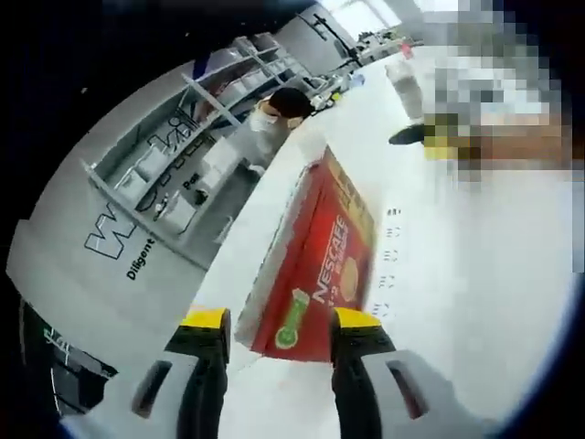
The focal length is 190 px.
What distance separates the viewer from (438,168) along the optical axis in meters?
0.270

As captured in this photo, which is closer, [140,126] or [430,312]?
[430,312]

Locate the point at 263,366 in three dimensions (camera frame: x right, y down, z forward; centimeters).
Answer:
(-4.0, 25.7, 27.1)

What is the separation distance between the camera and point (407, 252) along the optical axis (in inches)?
9.46

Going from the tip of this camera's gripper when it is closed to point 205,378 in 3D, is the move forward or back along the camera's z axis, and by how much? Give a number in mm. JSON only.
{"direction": "back", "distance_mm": 75}

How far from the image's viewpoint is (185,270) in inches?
81.04

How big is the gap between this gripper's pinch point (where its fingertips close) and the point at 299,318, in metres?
0.048

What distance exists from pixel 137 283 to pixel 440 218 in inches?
96.36

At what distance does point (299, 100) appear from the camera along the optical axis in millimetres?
995

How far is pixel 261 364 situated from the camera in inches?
10.88

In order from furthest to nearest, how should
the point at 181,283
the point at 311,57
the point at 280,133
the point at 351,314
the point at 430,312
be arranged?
1. the point at 311,57
2. the point at 181,283
3. the point at 280,133
4. the point at 430,312
5. the point at 351,314

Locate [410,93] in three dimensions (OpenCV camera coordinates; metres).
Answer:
(0.324, -0.331, 0.339)

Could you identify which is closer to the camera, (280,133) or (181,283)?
(280,133)

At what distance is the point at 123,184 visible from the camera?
47.42 inches

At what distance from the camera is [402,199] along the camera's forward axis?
0.298 metres

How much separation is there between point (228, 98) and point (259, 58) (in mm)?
1271

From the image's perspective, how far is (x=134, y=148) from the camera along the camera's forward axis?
5.413 ft

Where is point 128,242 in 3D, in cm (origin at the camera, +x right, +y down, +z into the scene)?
(-174.4, 23.6, 160.1)

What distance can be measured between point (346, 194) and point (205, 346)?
23.5 cm

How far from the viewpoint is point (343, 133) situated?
0.605 metres

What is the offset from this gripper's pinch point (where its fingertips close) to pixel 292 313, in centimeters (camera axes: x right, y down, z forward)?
(0.7, 2.6, 2.4)

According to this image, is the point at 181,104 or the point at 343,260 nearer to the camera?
the point at 343,260

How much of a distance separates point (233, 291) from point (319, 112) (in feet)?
3.208

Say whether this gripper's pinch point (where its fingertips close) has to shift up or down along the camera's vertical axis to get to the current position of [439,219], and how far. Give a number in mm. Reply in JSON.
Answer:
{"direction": "up", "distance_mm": 53}

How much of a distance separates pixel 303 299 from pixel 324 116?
0.931 meters

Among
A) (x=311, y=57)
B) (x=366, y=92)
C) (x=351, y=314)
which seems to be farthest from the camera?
(x=311, y=57)

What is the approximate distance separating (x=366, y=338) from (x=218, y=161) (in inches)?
84.09
